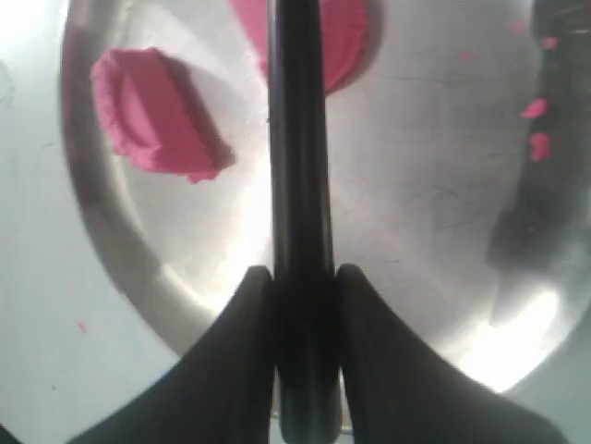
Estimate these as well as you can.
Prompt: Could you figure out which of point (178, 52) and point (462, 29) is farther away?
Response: Point (178, 52)

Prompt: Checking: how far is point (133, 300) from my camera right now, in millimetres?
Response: 248 millimeters

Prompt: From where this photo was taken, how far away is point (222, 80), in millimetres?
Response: 221 millimeters

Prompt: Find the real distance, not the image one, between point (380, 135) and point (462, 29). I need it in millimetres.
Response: 48 millimeters

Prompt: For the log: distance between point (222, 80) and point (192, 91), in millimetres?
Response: 19 millimeters

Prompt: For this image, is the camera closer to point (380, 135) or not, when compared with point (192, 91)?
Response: Yes

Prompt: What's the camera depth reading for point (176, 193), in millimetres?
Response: 241 millimeters

